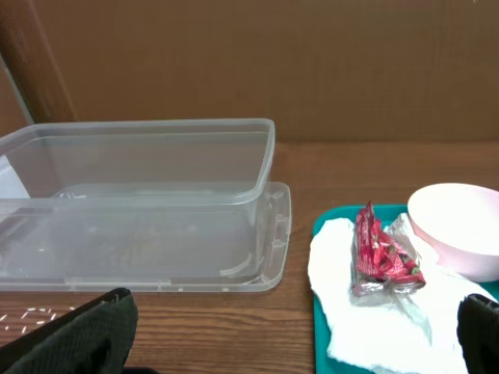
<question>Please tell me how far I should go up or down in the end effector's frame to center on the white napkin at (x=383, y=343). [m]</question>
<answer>0.140 down</answer>
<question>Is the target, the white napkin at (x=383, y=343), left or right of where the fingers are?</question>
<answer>right</answer>
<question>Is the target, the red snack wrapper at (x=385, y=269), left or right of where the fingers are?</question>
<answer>right</answer>
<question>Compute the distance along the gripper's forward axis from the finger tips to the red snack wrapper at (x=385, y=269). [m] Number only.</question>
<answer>0.167</answer>
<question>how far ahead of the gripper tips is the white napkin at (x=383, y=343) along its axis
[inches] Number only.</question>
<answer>4.0</answer>
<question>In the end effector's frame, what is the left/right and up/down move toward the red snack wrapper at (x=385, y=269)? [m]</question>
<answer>0.076 right and 0.125 down</answer>
